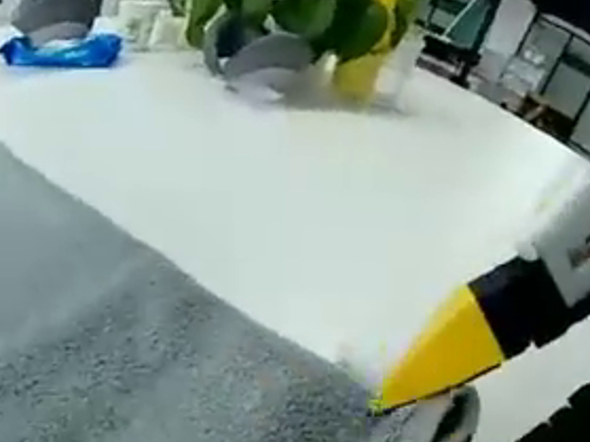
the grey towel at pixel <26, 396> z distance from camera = 121 mm
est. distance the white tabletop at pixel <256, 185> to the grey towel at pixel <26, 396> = 224 mm
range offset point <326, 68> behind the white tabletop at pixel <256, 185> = 317 mm
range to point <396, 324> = 225 mm
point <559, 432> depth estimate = 108 mm
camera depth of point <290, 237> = 272 mm
